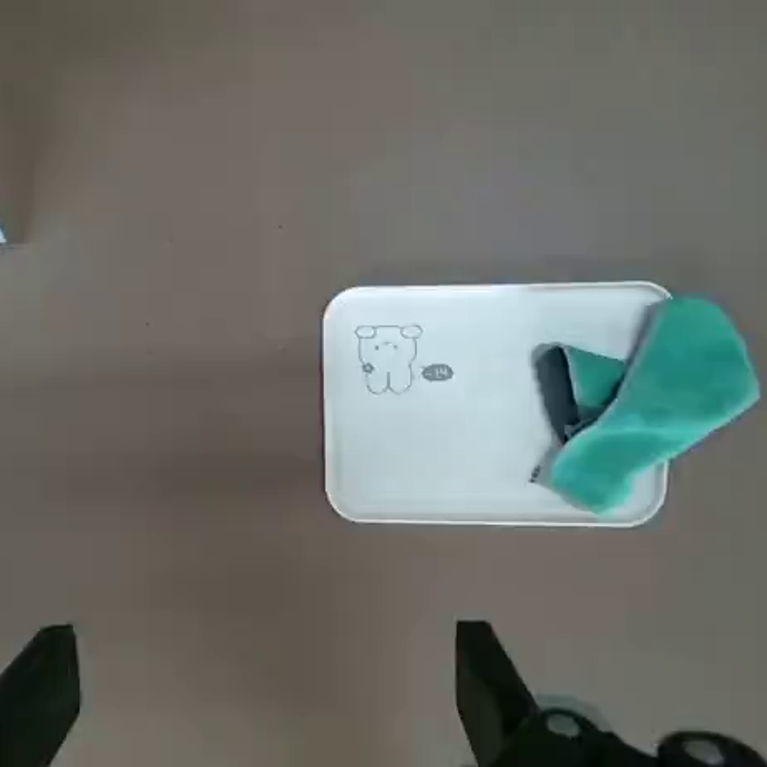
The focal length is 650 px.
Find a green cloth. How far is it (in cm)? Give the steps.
Pixel: (621, 415)
Edge pixels: (564, 441), (728, 319)
Span in the image = √((728 - 564)² + (441 - 319)²) = 204 px
True span ≈ 16.4 cm
Distance from the camera = focal length · true span / span in the image = 650 · 16.4 / 204 = 52.3 cm
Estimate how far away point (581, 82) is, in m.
0.531
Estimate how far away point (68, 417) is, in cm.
63.6
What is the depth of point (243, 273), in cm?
59.0
